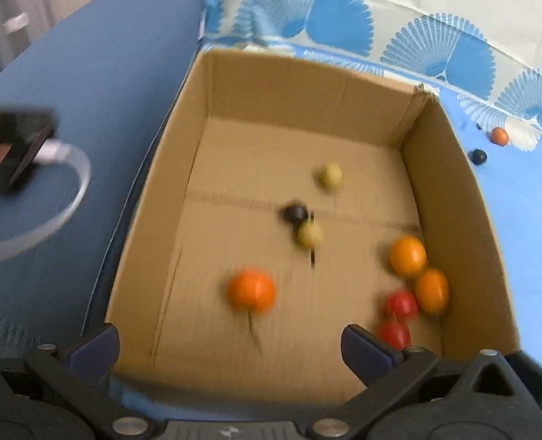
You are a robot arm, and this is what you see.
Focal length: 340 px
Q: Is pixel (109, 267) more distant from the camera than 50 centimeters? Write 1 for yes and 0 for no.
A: 0
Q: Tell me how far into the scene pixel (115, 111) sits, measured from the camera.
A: 27.9 centimeters
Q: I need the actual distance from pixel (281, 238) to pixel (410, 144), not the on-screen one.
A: 22.5 centimeters
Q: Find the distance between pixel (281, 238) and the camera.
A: 33.7 centimeters
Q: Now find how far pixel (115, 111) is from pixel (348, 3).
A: 48.6 centimeters
